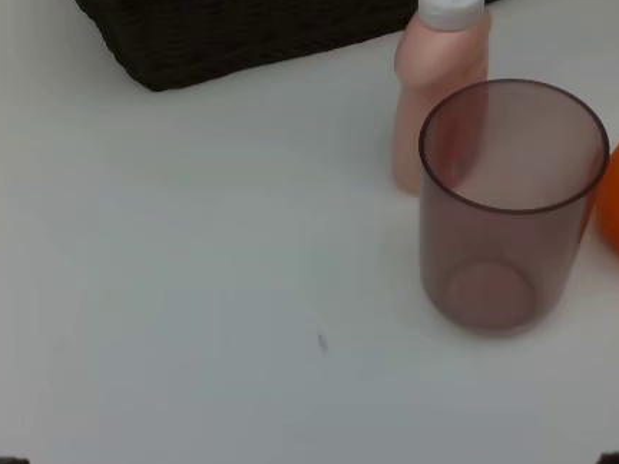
> Is point (500, 401) or is point (188, 92) the farther one from the camera?
point (188, 92)
> What depth would a depth sensor at the camera report for point (271, 231) (m)?
0.443
> Is point (30, 159) at less than 0.73 m from the camera? Write 1 for yes and 0 for no.
1
> How far away from the viewer does point (145, 25) sit (m)?
0.464
> What's the distance to point (217, 206) from the camera position (m)?
0.453
> please estimate depth for point (6, 158)
(in m)
0.478
